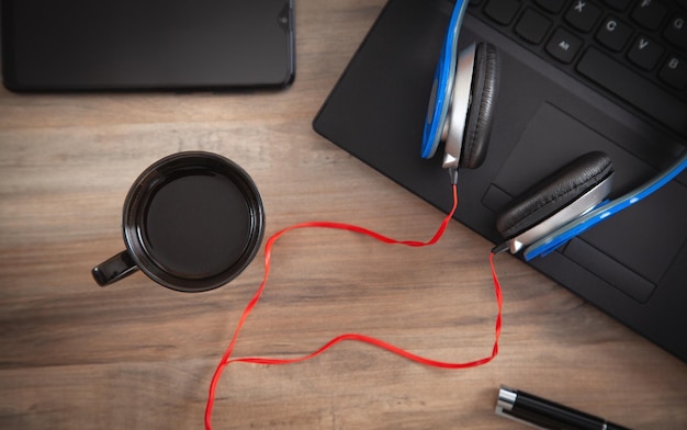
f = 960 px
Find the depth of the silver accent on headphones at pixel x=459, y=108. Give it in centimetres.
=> 50.4
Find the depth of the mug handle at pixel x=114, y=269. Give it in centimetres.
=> 49.3
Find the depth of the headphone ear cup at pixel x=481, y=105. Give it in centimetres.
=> 50.3
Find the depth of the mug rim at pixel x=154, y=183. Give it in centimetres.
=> 51.8
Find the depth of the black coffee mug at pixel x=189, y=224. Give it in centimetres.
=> 52.4
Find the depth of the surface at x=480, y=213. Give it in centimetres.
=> 54.6
